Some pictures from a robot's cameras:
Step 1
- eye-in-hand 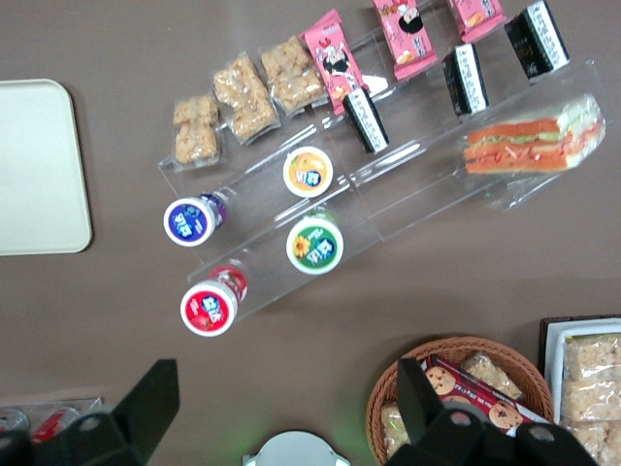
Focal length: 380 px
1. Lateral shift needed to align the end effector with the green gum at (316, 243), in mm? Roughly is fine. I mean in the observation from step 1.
11 mm to the right.
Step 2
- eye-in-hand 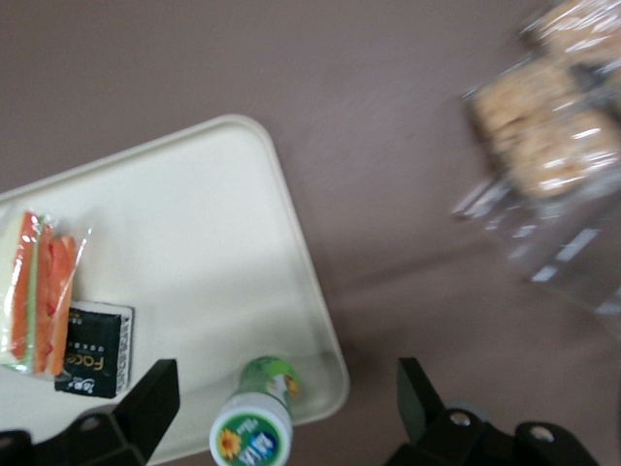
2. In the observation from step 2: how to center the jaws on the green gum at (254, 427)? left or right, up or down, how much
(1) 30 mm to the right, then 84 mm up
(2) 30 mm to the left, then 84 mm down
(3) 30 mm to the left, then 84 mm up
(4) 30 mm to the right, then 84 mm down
2
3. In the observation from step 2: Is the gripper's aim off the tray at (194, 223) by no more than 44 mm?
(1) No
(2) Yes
1
